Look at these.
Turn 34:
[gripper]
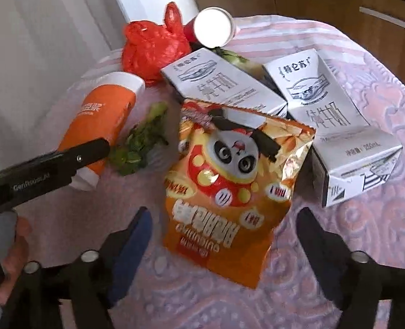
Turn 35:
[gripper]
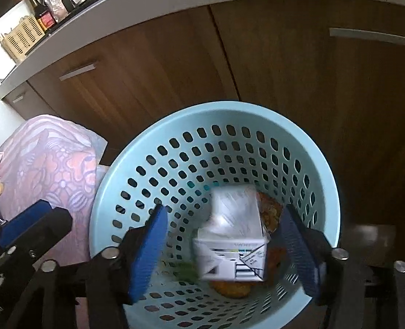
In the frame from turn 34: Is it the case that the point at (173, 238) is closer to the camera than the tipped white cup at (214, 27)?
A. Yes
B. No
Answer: A
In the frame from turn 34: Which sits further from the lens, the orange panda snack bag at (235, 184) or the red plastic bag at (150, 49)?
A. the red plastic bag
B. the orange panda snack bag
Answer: A
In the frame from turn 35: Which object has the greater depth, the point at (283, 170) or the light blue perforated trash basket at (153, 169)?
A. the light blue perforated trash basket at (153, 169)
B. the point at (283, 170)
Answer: A
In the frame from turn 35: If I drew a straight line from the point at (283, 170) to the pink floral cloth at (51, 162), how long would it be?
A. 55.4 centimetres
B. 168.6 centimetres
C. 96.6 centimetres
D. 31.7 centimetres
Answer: D
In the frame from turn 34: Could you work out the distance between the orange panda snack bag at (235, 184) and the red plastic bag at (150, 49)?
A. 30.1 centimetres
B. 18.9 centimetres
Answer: B
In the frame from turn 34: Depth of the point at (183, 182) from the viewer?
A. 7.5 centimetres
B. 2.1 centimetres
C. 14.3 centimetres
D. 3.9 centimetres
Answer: C
